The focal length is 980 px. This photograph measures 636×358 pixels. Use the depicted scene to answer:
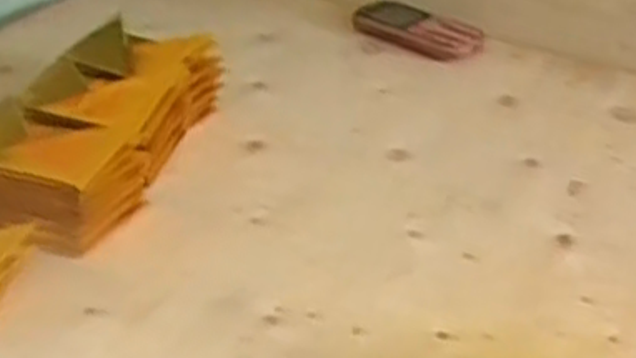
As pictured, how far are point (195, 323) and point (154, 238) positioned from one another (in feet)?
0.29

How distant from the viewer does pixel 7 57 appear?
913mm

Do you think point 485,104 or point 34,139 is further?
point 485,104

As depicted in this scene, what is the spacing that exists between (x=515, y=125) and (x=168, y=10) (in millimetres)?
398

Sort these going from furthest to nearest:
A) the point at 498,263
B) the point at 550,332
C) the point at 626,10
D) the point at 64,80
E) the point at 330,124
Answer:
the point at 626,10 > the point at 330,124 > the point at 64,80 > the point at 498,263 > the point at 550,332

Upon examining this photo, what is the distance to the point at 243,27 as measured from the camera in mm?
1021

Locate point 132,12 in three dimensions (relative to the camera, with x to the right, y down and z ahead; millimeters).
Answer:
(-191, -173, 1044)

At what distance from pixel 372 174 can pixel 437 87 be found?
181 millimetres

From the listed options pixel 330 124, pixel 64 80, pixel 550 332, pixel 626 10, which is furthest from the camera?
pixel 626 10

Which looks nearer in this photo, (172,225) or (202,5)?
(172,225)

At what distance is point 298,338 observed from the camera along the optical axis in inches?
23.25

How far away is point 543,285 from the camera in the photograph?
0.65 meters

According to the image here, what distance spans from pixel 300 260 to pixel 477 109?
287 millimetres

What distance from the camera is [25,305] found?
0.59 m

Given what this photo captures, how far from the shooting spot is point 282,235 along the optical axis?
687 millimetres

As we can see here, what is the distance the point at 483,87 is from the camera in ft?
2.98

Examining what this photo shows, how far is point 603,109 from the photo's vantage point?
930 millimetres

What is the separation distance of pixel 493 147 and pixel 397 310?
25.7cm

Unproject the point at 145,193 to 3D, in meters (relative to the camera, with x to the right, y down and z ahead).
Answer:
(-0.123, 0.011, 0.721)

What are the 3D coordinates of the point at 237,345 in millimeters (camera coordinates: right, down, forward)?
(-47, 98, 586)

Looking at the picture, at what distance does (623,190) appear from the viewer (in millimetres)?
773

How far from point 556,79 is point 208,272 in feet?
1.56

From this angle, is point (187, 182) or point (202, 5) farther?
point (202, 5)
